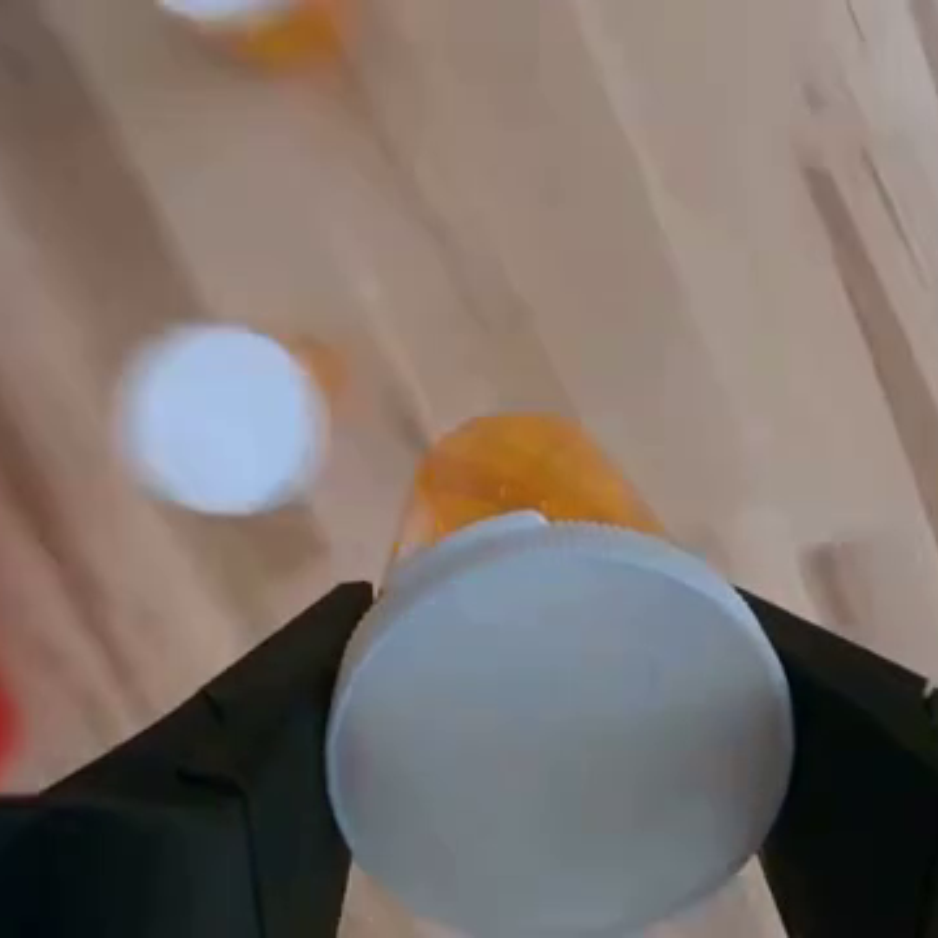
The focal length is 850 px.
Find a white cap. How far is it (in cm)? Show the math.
Position in the image: (564, 715)
Endpoints: (332, 724), (790, 724)
Size in the image = 790 - 332 = 458 px
Physical size ≈ 4.3 cm
Distance = focal length * physical size / size in the image = 850 * 4.3 / 458 = 8.0 cm
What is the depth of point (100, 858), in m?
0.041
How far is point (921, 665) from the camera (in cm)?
28.1
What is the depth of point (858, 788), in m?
0.070
